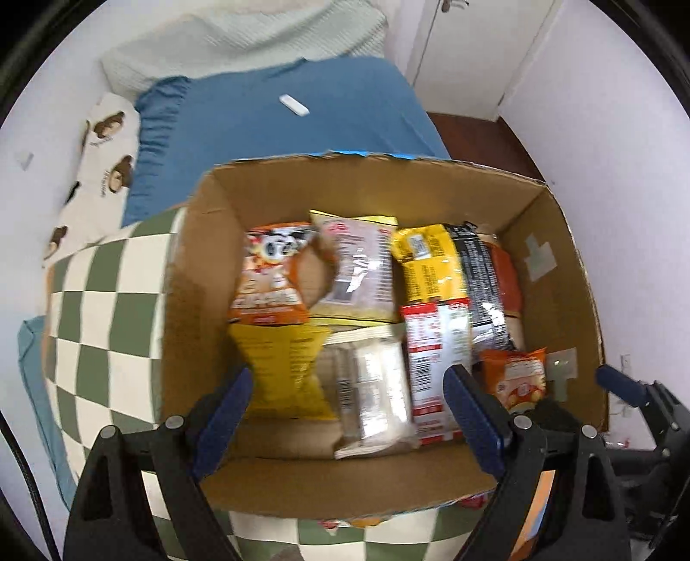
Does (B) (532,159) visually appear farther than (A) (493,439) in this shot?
Yes

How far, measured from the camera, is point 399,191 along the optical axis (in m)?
0.23

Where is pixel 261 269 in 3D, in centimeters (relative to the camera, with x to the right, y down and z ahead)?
(-8.0, -2.2, 24.0)

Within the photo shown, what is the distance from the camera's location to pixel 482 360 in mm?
211

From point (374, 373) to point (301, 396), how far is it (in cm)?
6.3

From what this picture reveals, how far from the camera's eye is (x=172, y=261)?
15.7cm

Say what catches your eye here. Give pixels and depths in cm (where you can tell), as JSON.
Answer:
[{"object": "yellow packet", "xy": [285, 371], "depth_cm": 19.2}, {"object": "clear white packet", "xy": [371, 389]}, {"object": "bear-print pillow", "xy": [104, 164]}, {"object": "blue blanket", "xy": [302, 130], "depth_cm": 77.5}, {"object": "orange cow packet", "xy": [272, 276], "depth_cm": 22.7}, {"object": "open cardboard box", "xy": [380, 181], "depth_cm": 21.8}]

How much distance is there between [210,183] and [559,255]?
32.9 cm

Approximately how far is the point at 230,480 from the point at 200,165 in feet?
2.90

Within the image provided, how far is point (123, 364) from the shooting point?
220 millimetres

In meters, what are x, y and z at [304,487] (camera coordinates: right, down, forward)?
(-0.028, 0.131, 0.142)

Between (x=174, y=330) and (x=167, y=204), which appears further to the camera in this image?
(x=167, y=204)

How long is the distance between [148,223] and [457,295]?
0.38 m

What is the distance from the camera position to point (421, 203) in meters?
0.24

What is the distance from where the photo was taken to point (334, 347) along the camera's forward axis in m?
0.24

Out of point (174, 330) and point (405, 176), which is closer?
point (174, 330)

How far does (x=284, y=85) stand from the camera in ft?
2.76

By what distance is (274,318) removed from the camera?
220 millimetres
